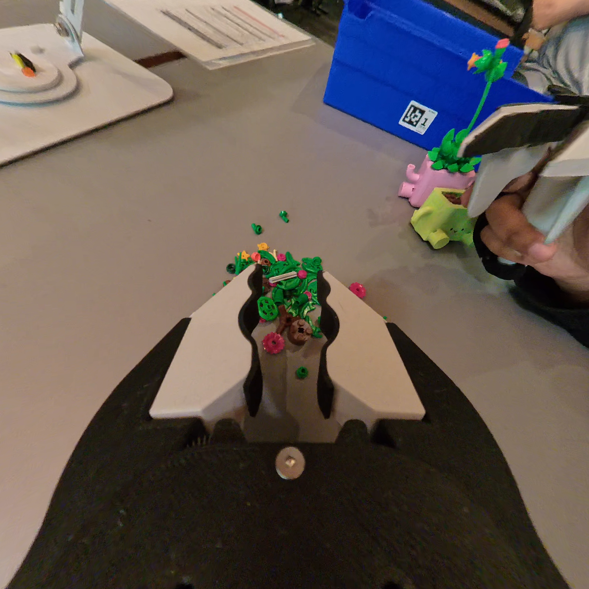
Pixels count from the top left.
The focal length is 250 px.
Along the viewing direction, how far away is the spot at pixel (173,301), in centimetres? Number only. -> 17.0
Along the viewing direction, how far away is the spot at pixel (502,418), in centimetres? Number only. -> 19.0
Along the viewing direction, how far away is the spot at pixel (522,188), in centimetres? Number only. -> 18.4
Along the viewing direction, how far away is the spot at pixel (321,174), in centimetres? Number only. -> 28.3
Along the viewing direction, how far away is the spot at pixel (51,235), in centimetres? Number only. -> 17.1
